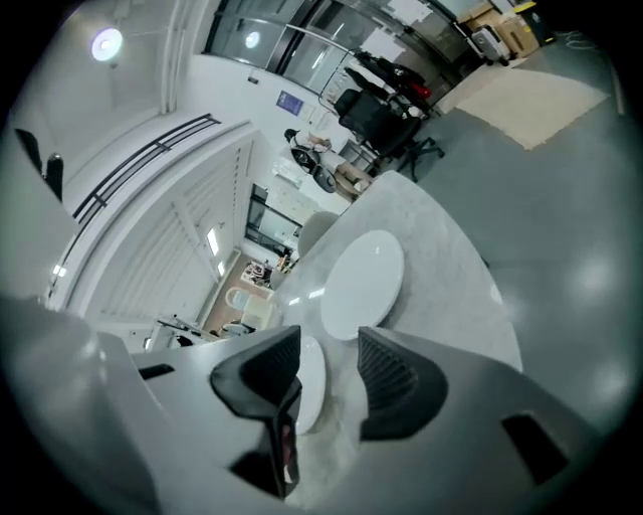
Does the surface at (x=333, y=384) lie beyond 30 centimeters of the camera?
No.
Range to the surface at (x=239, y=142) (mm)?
Approx. 2062 millimeters.
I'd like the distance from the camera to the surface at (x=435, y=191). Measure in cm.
Approx. 104.7 centimeters.
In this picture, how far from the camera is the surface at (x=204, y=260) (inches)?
Approx. 128.2 inches.
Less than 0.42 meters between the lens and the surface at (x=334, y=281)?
Yes.
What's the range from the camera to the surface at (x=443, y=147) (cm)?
Approx. 111.4 centimeters.
